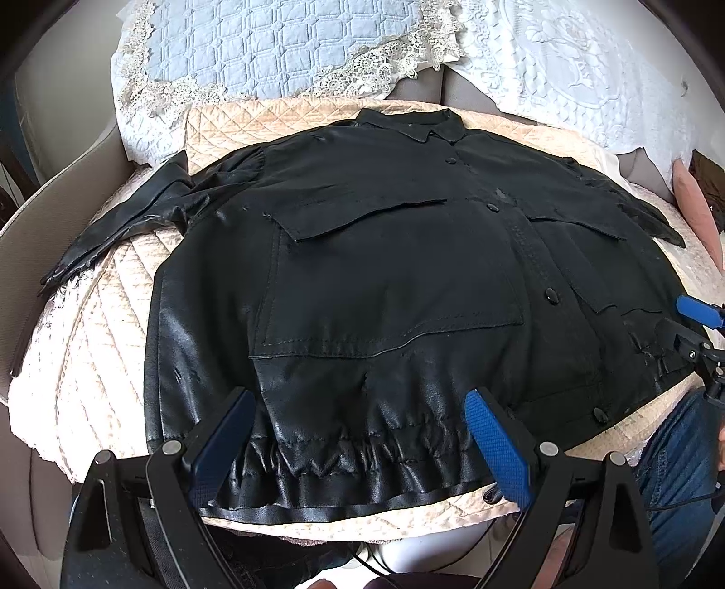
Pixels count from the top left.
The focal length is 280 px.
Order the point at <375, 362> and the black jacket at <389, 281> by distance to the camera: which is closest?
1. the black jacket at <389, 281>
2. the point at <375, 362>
2
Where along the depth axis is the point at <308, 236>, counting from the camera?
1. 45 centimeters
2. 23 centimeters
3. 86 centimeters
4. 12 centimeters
2
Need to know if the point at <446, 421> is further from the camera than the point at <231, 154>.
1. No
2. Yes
1
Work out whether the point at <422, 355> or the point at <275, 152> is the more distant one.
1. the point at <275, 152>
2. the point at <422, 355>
1
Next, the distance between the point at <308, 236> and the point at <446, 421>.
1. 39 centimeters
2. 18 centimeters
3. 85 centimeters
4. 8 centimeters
2
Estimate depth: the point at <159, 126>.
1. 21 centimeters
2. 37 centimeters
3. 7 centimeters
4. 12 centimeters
2
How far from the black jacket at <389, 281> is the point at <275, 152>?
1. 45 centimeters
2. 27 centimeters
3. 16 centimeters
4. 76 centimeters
2
